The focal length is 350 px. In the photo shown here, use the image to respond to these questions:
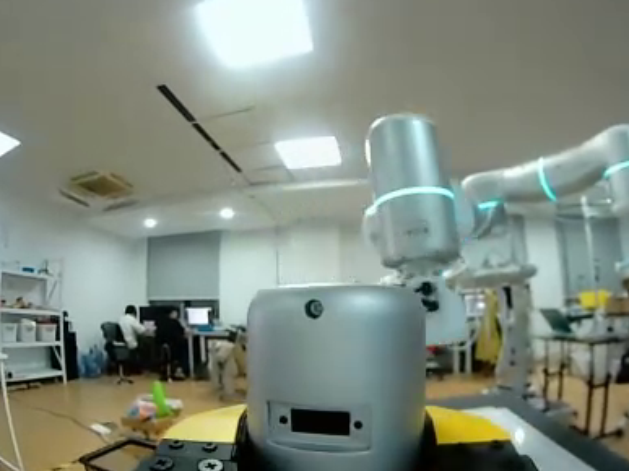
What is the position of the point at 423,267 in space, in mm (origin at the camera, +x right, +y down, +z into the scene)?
(119, 34, 363)

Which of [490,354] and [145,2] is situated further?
[490,354]

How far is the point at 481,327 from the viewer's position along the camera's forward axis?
4045 millimetres

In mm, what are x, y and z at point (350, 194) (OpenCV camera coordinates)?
(468, -551, 4527)

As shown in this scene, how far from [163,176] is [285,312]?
4.231 m

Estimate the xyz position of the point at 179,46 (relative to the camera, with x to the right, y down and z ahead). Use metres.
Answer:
(-0.904, -1.254, 1.901)

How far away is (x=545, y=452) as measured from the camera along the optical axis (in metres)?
0.332

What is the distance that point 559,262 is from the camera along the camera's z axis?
14.003ft

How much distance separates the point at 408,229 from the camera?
363mm

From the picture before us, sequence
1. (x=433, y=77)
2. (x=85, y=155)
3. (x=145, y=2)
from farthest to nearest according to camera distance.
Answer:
(x=85, y=155) > (x=433, y=77) > (x=145, y=2)

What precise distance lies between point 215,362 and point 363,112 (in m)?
3.070

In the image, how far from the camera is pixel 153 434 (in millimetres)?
2093

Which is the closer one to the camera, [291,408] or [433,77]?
[291,408]

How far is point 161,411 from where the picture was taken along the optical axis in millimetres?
2211

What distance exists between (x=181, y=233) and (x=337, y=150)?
3.275 metres

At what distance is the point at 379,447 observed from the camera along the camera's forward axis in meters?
0.068

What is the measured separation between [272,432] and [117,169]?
4.167 m

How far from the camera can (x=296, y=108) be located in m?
2.758

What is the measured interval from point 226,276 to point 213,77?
11.583 ft

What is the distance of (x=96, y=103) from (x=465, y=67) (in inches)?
114.12

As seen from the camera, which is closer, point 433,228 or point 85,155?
point 433,228

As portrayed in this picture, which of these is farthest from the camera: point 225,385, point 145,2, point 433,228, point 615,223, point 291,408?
point 615,223

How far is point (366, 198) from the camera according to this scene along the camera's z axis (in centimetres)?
472.6
